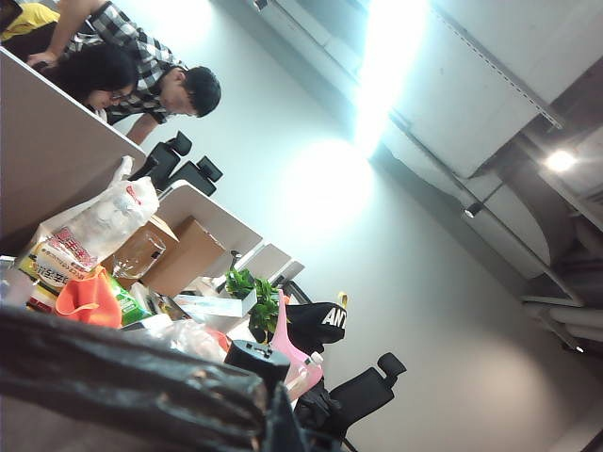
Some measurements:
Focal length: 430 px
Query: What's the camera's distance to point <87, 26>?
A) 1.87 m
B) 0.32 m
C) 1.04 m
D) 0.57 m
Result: A
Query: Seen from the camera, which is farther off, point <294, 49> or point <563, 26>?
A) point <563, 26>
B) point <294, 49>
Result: B
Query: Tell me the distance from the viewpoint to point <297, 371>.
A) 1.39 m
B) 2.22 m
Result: A
